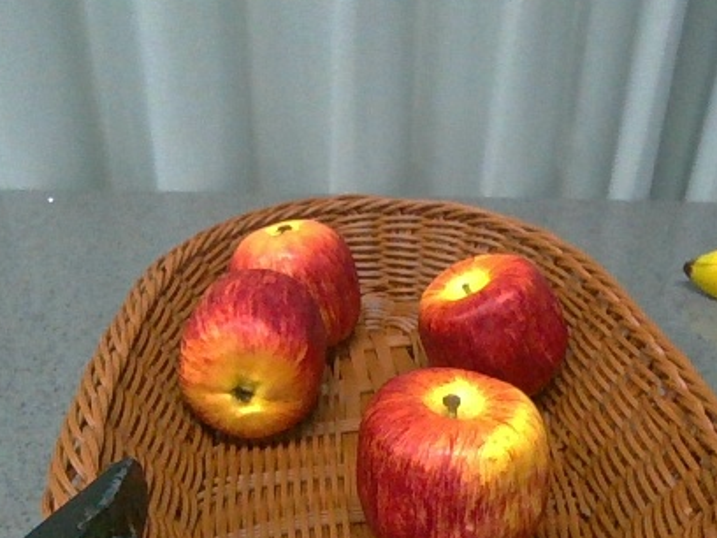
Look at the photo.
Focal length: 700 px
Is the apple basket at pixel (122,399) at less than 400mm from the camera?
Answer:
Yes
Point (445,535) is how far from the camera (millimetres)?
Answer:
Looks like 226mm.
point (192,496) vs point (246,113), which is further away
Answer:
My answer is point (246,113).
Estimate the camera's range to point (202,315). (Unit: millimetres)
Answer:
I'd say 298mm.
